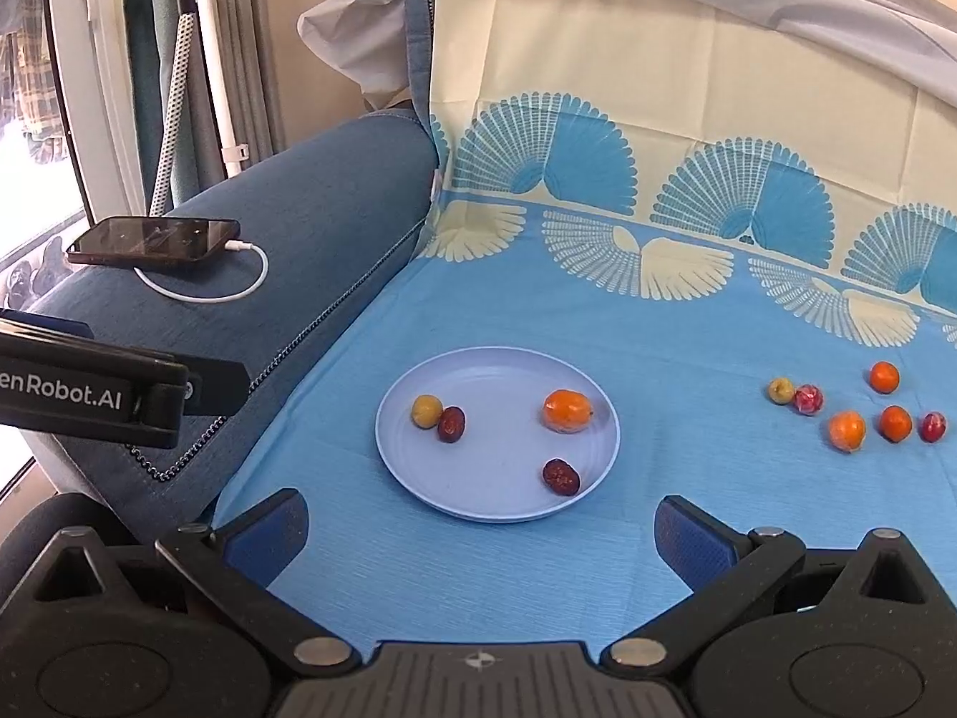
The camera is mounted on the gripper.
The plate at (480, 477) has a width of 7.8 inches.
In the real scene, the blue sheet at (385, 568) and the plate at (480, 477) are separated by 4.1 inches, point to point.
The camera sees the phone at (114, 241) at a depth of 14.9 inches.
